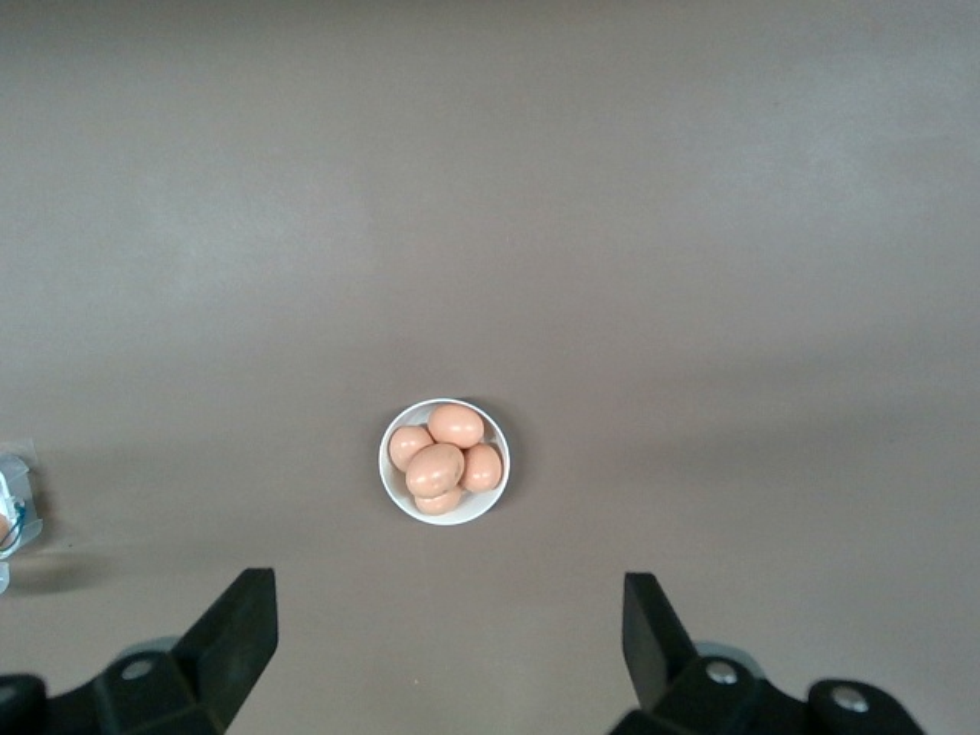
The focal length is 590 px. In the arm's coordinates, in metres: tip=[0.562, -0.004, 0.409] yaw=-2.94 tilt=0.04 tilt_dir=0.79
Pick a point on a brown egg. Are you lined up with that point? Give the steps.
Brown egg: pixel (434, 473)
Where the gripper would land: (492, 372)
Offset right in the image: about -0.050 m
Offset up in the image: about -0.078 m
Image right, in the arm's axes = (cos(yaw), sin(yaw)) = (cos(-2.94), sin(-2.94)) = (-0.980, -0.200)
Image up, in the arm's axes = (-sin(yaw), cos(yaw)) = (0.200, -0.980)
Move = offset right * image right + offset up * image up = -0.050 * (-0.980, -0.200) + (-0.078) * (0.200, -0.980) = (0.033, 0.086) m
New position = tip + move = (0.562, -0.004) + (0.033, 0.086) = (0.595, 0.082) m
Length of the move = sqrt(0.033^2 + 0.086^2) = 0.092 m
Lined up (within 0.02 m)? 0.092 >= 0.02, so no
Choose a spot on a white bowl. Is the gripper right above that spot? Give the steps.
White bowl: pixel (475, 504)
Where the gripper would land: (492, 372)
Offset right in the image: about -0.016 m
Offset up in the image: about -0.117 m
Image right, in the arm's axes = (cos(yaw), sin(yaw)) = (cos(-2.94), sin(-2.94)) = (-0.980, -0.200)
Image up, in the arm's axes = (-sin(yaw), cos(yaw)) = (0.200, -0.980)
Move = offset right * image right + offset up * image up = -0.016 * (-0.980, -0.200) + (-0.117) * (0.200, -0.980) = (-0.008, 0.118) m
New position = tip + move = (0.562, -0.004) + (-0.008, 0.118) = (0.554, 0.114) m
Length of the move = sqrt((-0.008)^2 + 0.118^2) = 0.118 m
Lined up (within 0.02 m)? 0.118 >= 0.02, so no
